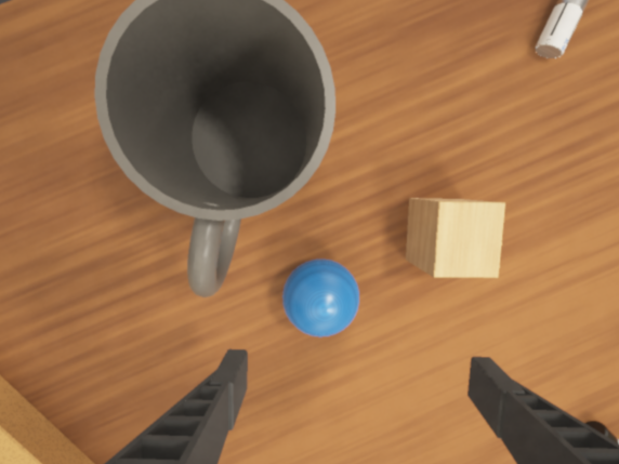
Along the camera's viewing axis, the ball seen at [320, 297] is 18.2 centimeters out.
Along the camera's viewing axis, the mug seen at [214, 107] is 20.3 centimeters out.
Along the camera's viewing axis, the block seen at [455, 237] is 17.9 centimeters out.
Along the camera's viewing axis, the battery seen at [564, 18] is 19.9 centimeters out.
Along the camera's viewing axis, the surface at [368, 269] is 22.3 centimeters out.
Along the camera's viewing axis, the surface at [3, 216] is 20.7 centimeters out.
